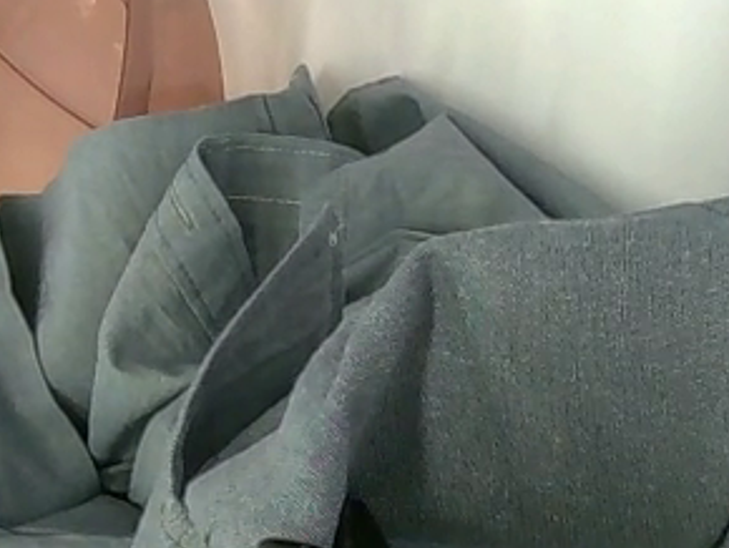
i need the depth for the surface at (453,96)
16.9in

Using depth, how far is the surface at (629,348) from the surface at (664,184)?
9.6in

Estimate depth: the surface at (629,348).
6.0in

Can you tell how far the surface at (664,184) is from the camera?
15.0in

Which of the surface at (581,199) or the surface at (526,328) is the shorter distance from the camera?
The surface at (526,328)

